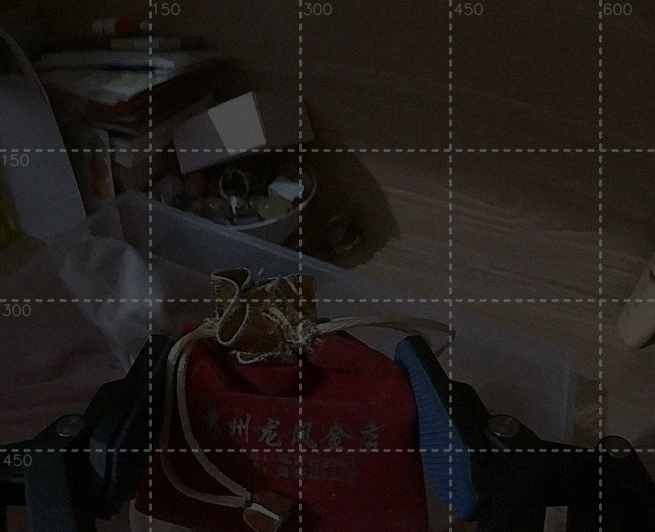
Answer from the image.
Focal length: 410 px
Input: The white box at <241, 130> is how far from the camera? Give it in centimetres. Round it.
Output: 24
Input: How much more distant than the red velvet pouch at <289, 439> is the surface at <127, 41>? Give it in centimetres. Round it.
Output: 15
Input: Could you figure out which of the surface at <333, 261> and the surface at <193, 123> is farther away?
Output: surface at <333, 261>
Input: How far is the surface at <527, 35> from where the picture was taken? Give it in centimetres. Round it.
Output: 20
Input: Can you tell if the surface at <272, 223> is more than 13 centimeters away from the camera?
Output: Yes
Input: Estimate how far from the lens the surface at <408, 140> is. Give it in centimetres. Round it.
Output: 28
